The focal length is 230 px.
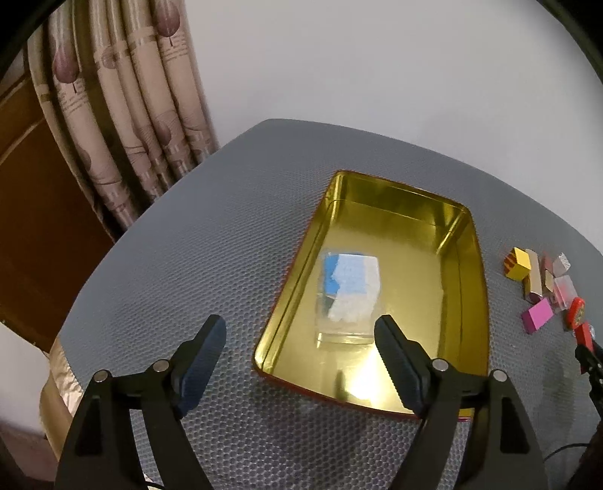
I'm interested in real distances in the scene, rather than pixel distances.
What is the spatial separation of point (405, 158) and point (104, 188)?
36.26 inches

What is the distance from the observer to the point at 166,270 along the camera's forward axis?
318 millimetres

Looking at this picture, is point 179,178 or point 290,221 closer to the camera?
point 290,221

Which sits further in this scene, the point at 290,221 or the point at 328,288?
the point at 290,221

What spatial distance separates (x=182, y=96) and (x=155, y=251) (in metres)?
0.66

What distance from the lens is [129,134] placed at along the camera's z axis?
1.789 feet

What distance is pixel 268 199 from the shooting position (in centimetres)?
39.6

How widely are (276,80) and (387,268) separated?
612 millimetres

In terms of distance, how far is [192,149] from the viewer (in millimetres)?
816

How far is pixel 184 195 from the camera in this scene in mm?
429

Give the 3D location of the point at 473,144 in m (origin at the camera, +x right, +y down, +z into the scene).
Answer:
(0.434, -0.278, 0.424)

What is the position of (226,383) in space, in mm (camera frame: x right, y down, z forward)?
(-82, 142, 221)

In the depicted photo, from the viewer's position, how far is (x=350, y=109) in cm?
52.8

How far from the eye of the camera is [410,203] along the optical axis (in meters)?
0.33

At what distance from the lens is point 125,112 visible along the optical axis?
19.11 inches

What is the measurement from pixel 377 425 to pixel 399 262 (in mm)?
208

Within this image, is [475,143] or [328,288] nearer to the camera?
[328,288]

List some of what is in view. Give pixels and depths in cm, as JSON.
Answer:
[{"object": "patterned curtain", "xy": [124, 113], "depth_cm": 48.8}, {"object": "open gold-lined tin", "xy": [471, 271], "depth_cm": 24.3}]
